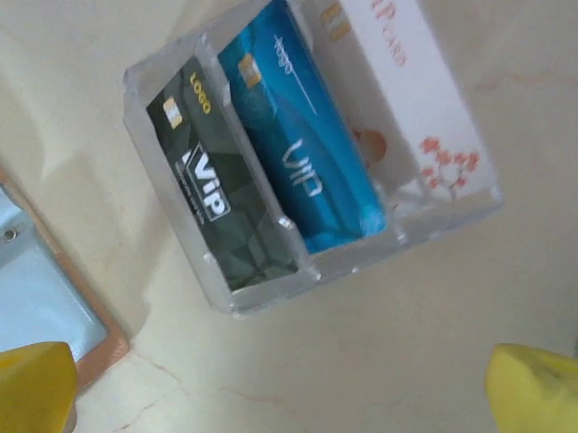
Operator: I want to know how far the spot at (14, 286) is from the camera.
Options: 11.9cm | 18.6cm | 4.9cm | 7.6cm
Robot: 18.6cm
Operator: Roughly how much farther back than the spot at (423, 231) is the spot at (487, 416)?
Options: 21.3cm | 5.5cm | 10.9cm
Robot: 5.5cm
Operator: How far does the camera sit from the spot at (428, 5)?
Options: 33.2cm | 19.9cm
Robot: 19.9cm
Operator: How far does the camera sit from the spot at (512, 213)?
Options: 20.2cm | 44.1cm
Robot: 20.2cm
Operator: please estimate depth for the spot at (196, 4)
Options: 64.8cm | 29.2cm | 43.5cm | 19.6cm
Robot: 19.6cm
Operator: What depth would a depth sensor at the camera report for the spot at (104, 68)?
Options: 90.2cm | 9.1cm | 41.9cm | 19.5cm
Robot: 19.5cm
